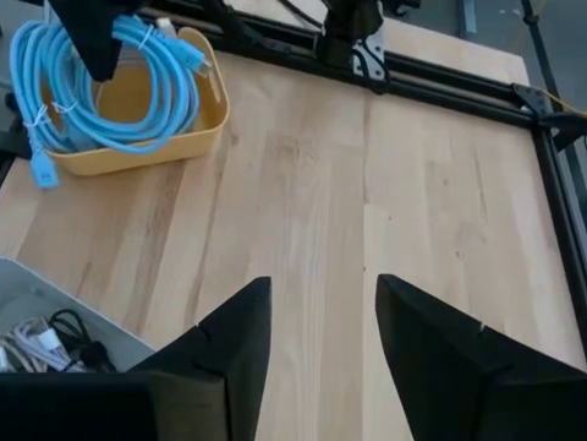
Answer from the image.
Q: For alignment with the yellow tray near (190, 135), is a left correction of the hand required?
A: Yes.
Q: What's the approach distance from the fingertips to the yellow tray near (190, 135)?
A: About 35 cm.
